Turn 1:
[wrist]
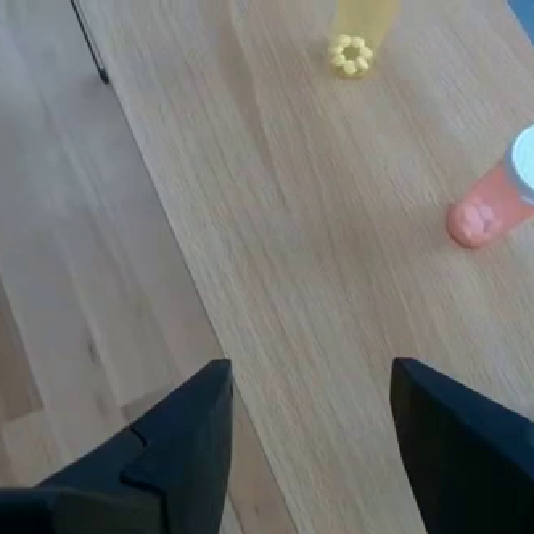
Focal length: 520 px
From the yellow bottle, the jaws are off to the left as seen in the photo.
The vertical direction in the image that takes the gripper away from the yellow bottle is down.
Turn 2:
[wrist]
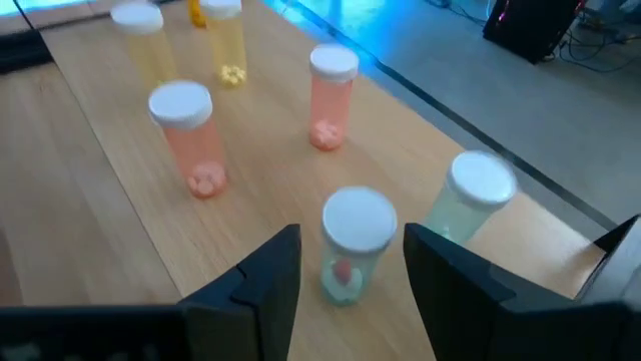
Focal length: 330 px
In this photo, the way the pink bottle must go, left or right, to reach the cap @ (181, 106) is left.
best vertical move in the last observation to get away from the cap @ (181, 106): down
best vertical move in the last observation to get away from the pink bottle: down
